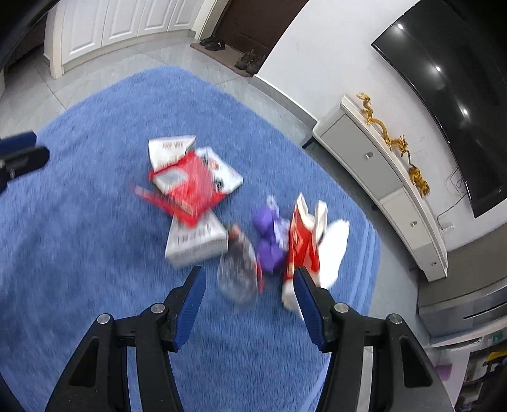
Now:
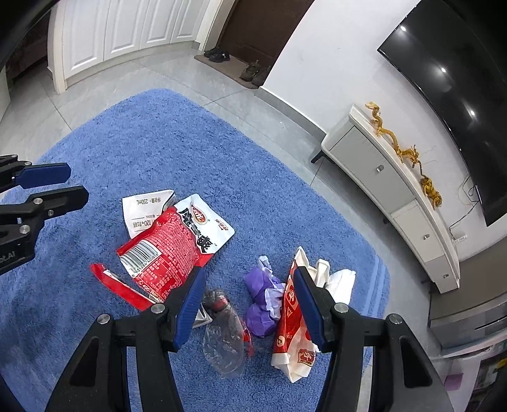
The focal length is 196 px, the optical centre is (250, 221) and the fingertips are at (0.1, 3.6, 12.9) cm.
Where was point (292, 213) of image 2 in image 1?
[291, 172]
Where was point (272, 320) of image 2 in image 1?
[281, 252]
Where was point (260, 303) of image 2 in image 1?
[270, 236]
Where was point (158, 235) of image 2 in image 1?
[183, 169]
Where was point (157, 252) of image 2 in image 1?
[184, 179]
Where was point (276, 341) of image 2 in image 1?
[285, 270]
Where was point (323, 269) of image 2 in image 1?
[322, 211]
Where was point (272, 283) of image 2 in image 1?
[279, 219]
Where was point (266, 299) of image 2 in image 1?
[275, 232]
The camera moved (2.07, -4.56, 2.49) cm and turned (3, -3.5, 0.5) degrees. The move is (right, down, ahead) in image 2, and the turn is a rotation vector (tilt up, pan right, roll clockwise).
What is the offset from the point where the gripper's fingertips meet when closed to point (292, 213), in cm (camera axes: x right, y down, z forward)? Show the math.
Match in image 1: (291, 172)
Lens distortion: too large to triangulate
Depth ~ 23.5 cm
Right of the camera ~ 5.2 cm
Down from the camera ~ -0.9 cm
Offset = (right, down, depth) - fingertips = (5.2, -0.9, 23.5) - (0.1, 3.6, 12.9) = (5.1, -4.5, 10.6) cm
Would closing now pinch that exact spot? no
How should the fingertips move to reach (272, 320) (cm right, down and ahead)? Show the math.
Match in image 1: (281, 252)
Lens distortion: too large to triangulate
Depth ~ 14.7 cm
Right of the camera ~ 1.8 cm
Down from the camera ~ 8.2 cm
Offset = (right, down, depth) - fingertips = (1.8, 8.2, 14.7) - (0.1, 3.6, 12.9) = (1.7, 4.6, 1.8) cm
Would closing now pinch that exact spot? no
